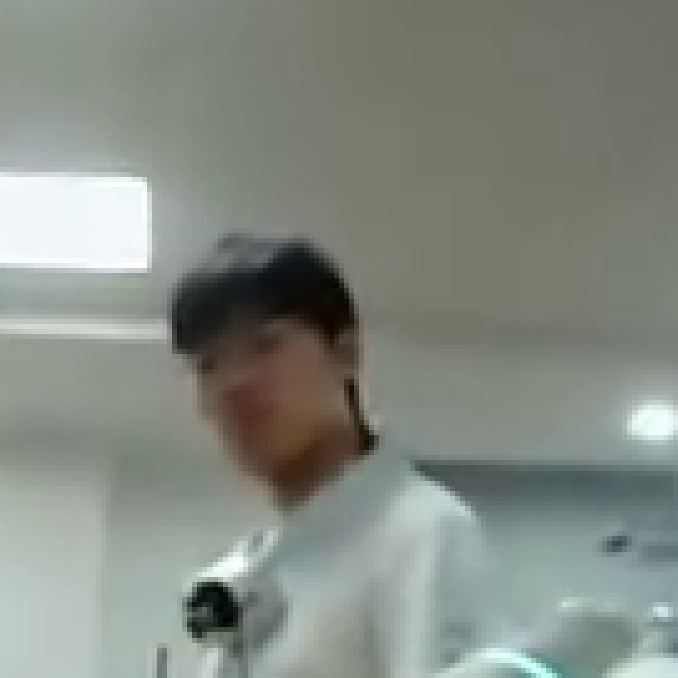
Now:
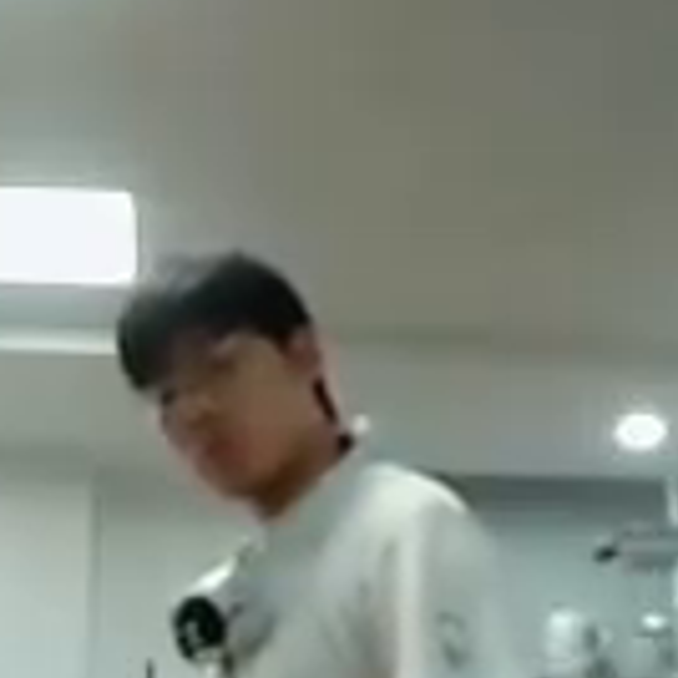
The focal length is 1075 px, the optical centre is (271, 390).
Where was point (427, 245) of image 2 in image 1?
[441, 234]
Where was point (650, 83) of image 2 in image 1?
[663, 76]
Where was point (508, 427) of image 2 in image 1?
[521, 416]
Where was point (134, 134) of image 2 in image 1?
[150, 122]
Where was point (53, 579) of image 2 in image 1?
[67, 561]
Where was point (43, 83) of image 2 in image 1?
[58, 71]
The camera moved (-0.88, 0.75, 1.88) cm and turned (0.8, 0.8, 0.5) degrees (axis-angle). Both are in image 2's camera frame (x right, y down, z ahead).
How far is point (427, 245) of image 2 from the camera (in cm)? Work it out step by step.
Same point in image 1: (441, 234)
Lens distortion: small
With the camera's turn undone = (441, 234) rotated by (-0.8, -0.8, -0.5) degrees = (424, 248)
Disparity in x = 424 − 427 = -3 px, too small to triangulate
Estimated depth ≈ 341.8 cm
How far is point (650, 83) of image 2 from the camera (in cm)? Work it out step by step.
Same point in image 1: (663, 76)
Lens distortion: too large to triangulate
Estimated depth ≈ 253.0 cm
